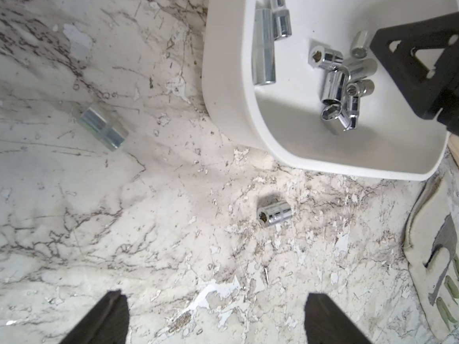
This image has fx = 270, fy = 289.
To get the short chrome socket near (273, 214) over to the matt silver socket near (103, 128), would it have to move closer to the camera or farther from the camera? closer
The short chrome socket near (273, 214) doesn't move. Which way, right or left, does the matt silver socket near (103, 128) need to travel in the image to reach it? right
Toward the short chrome socket near (273, 214), does the matt silver socket near (103, 128) need to move up or down in the image? down
